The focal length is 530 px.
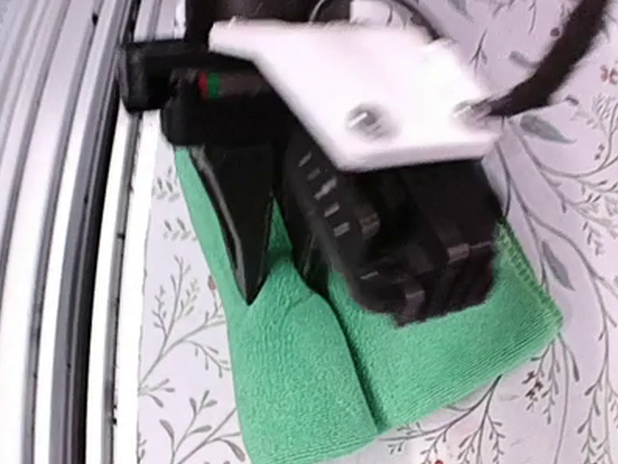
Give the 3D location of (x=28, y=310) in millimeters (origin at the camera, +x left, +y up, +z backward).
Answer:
(150, -42, -256)

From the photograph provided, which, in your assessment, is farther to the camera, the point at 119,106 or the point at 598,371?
the point at 119,106

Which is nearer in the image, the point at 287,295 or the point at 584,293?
the point at 287,295

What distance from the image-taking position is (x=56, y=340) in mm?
251

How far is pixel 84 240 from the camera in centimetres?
28.3

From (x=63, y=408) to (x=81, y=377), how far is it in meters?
0.021

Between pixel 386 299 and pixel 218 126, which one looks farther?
pixel 218 126

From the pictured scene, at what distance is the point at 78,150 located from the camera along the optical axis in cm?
28.6

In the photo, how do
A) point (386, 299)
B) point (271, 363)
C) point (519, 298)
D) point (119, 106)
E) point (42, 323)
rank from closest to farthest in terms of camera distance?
point (386, 299) → point (271, 363) → point (519, 298) → point (42, 323) → point (119, 106)

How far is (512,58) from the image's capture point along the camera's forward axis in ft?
0.919

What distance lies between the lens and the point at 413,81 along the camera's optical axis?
111 millimetres

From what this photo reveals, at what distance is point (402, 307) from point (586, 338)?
0.572 ft

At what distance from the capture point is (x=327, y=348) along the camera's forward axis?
7.53 inches

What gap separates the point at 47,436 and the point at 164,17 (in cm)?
26.0

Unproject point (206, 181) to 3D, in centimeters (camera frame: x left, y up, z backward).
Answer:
(3.2, 1.6, -16.4)

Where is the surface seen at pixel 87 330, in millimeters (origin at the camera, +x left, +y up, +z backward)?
(120, -54, -268)

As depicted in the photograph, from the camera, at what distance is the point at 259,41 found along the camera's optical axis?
0.398 ft

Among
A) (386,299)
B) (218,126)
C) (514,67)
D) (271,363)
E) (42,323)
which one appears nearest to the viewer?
(386,299)

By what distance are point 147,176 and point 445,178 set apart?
22.5 centimetres

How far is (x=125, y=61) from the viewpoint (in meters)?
0.133

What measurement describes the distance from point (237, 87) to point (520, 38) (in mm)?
217

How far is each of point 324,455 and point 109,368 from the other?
13.6 cm

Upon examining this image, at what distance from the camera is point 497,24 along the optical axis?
29.0cm
